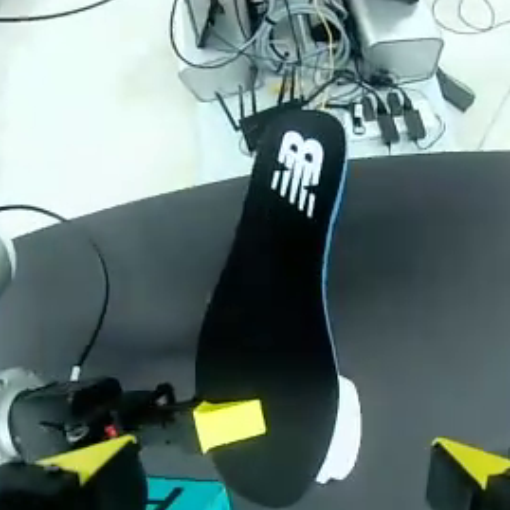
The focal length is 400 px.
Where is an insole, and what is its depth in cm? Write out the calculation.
Location: (264, 334)
Edges: (209, 305), (325, 310)
Size in the image = √((325 − 209)² + (310 − 305)²) = 116 px
Actual size ≈ 6.9 cm
Distance from the camera = focal length × actual size / size in the image = 400 × 6.9 / 116 = 23.8 cm
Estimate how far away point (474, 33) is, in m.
1.123
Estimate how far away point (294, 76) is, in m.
1.093
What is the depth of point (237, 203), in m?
0.507
